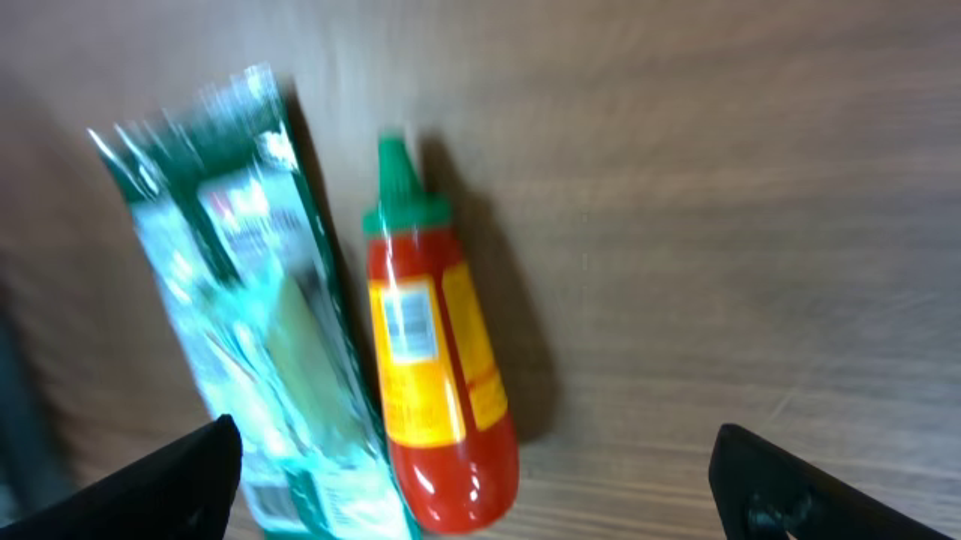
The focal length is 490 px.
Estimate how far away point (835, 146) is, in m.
0.179
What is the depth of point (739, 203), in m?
0.195
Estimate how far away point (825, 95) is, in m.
0.176
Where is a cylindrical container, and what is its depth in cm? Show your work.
Pixel: (452, 440)
Endpoints: (375, 345), (482, 322)
Span in pixels = √((482 - 375)² + (345 - 322)²) = 109 px
Physical span ≈ 4.9 cm
Depth = focal length · physical span / span in pixels = 490 · 4.9 / 109 = 22.0 cm
